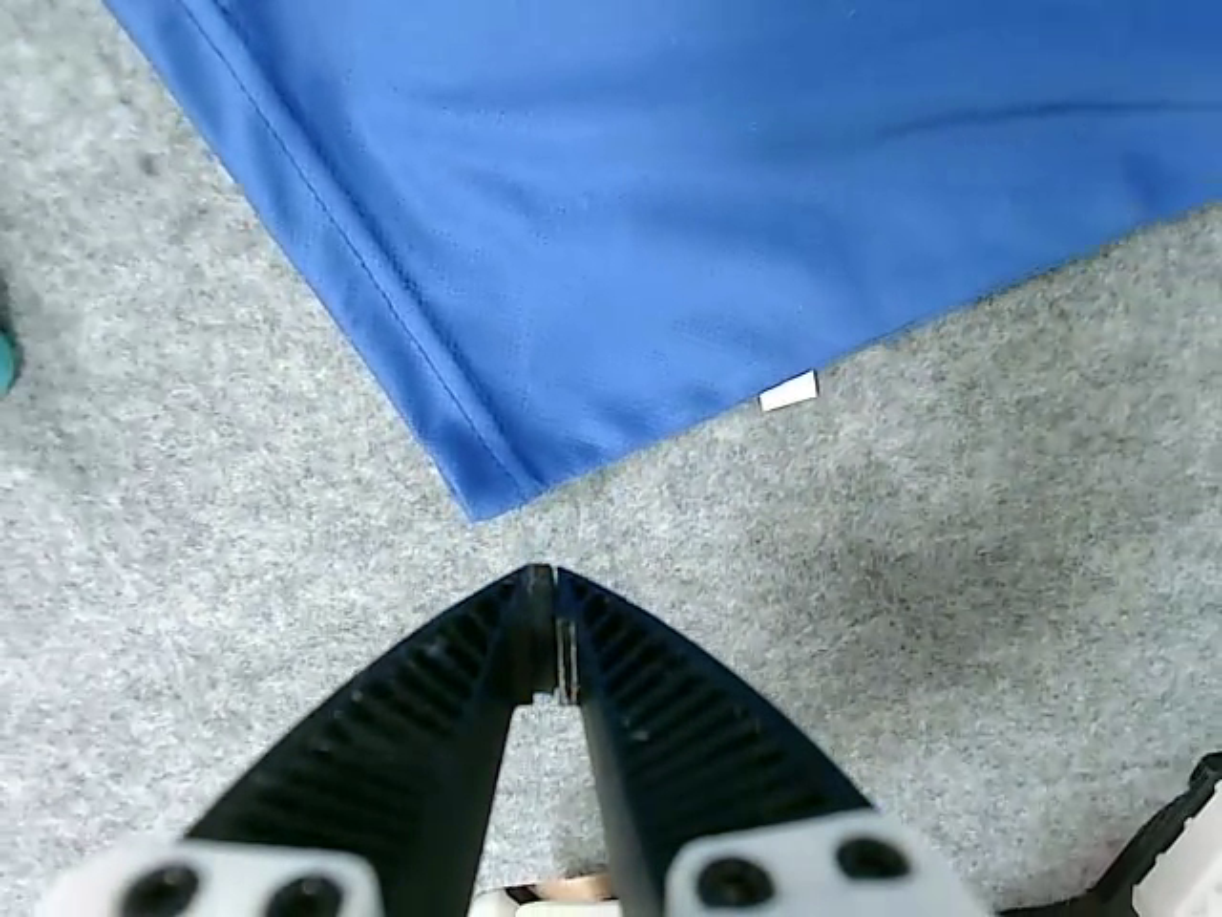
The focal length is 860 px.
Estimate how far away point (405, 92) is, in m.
0.187
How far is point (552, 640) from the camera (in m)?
0.122
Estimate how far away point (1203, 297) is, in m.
0.202
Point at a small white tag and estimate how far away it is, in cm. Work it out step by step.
Position in the image: (799, 390)
Edge pixels: (761, 400), (817, 383)
Span in pixels = √((817 − 761)² + (400 − 383)²) = 59 px
Real span ≈ 1.4 cm
Depth = focal length × real span / span in pixels = 860 × 1.4 / 59 = 20.4 cm
